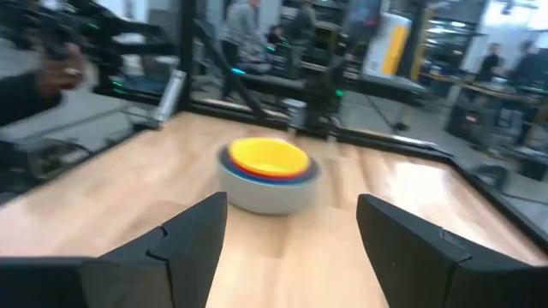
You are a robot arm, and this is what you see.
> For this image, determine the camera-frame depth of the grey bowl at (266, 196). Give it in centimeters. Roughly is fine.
36
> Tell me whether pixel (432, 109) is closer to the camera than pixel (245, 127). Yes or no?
No
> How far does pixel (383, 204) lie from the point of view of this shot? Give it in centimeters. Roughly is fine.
9
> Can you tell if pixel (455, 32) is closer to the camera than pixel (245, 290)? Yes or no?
No
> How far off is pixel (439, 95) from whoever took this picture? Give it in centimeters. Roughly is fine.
445
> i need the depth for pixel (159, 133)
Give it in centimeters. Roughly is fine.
60
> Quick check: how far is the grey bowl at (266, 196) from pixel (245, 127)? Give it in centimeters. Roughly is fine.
39
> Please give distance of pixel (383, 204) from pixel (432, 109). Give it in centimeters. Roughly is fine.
522
